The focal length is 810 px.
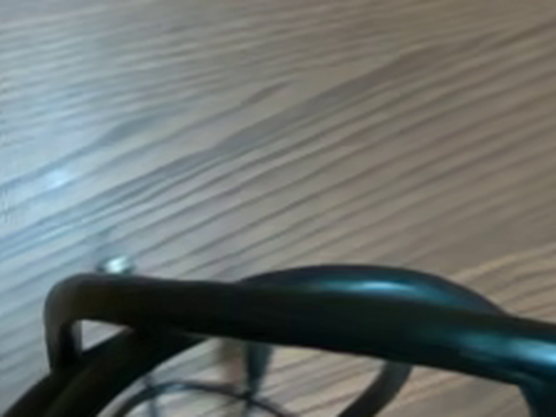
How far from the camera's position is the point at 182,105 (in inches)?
15.00

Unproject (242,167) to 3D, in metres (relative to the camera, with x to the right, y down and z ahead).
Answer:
(-0.018, -0.020, 0.390)

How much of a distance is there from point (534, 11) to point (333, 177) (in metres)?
0.170

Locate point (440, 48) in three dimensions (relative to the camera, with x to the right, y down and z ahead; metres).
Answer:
(0.088, -0.088, 0.445)

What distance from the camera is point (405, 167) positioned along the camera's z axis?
427 mm

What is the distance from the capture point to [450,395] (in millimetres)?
423

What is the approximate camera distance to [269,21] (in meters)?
0.405

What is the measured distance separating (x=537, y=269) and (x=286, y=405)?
16.7 cm

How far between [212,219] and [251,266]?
0.097ft

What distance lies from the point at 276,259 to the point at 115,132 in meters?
0.098

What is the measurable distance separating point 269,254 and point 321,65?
101mm

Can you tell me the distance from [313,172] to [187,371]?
11.6cm

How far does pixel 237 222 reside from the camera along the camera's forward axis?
38.5 cm

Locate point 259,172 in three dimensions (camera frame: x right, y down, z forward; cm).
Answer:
(-1.0, -1.8, 39.3)

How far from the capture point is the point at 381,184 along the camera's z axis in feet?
1.377

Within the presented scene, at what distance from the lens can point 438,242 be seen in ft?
1.410

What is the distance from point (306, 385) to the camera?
0.390 m

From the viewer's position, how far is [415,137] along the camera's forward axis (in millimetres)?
432
